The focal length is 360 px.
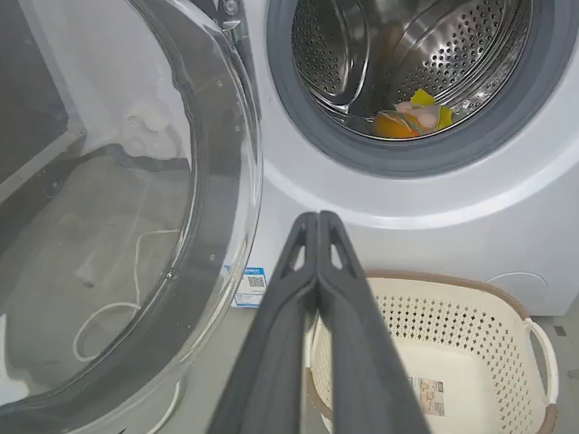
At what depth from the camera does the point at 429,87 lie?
2.438ft

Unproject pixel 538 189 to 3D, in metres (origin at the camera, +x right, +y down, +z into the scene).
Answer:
(0.329, -0.036, 0.444)

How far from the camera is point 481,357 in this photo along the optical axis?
0.570 metres

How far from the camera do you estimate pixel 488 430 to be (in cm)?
49.8

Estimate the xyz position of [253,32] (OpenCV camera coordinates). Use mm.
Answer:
(-40, -209, 403)

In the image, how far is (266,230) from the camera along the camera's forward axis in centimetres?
55.4

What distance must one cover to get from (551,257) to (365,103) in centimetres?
49.6

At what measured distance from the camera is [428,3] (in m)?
0.664

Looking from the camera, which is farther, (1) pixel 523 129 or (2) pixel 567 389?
(2) pixel 567 389

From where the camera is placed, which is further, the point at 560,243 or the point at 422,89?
the point at 422,89

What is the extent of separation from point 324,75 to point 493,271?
0.527 m

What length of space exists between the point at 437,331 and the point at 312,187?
0.328m

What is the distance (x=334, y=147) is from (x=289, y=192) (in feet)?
0.306

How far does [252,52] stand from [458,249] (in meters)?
0.402

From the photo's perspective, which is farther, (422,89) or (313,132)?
(422,89)

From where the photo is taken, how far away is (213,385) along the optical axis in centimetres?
62.6

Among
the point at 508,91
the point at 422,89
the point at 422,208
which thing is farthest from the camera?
the point at 422,89

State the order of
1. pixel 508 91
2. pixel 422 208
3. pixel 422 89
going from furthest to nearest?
pixel 422 89
pixel 422 208
pixel 508 91

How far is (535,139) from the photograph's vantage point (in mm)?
422

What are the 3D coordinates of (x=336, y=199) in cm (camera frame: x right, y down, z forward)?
(7.0, -2.5, 52.8)

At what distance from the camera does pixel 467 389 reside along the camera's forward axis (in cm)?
55.3

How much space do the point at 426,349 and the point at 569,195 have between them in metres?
0.336

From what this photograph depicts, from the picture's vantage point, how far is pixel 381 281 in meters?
0.570
